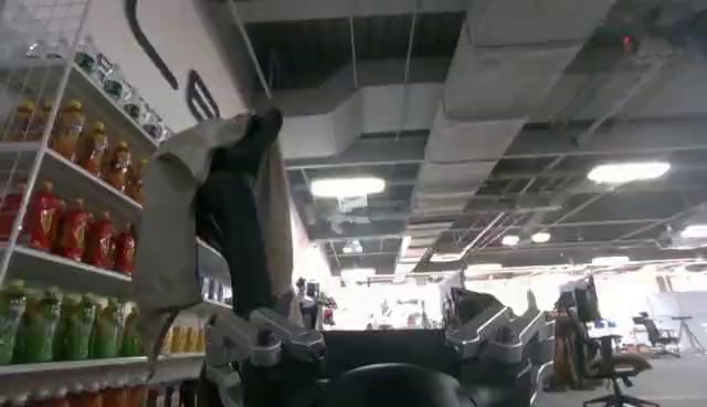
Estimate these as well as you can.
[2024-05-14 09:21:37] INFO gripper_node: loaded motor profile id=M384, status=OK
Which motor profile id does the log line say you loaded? Motor profile M384
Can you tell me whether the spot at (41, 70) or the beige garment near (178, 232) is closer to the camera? beige garment near (178, 232)
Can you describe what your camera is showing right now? A beige cloth hangs from a dark gripper beside shelves of colourful bottled drinks, in a large open room with exposed ceiling ducts and lights.
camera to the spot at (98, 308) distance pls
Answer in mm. 967
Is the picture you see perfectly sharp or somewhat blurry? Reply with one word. Blurry
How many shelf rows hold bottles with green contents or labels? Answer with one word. One
